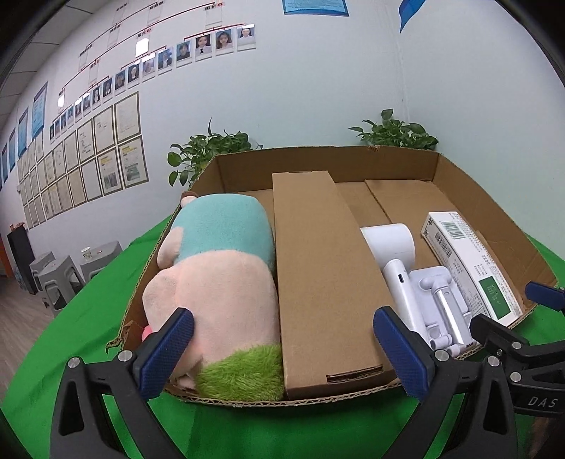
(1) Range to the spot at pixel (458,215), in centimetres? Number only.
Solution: 23.1
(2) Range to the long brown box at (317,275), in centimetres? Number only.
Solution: 15.1
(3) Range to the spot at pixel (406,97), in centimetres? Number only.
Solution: 90.4
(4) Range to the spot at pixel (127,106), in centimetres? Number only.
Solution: 96.2
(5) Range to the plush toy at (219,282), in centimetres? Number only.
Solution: 12.2
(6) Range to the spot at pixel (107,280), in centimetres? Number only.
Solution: 34.1
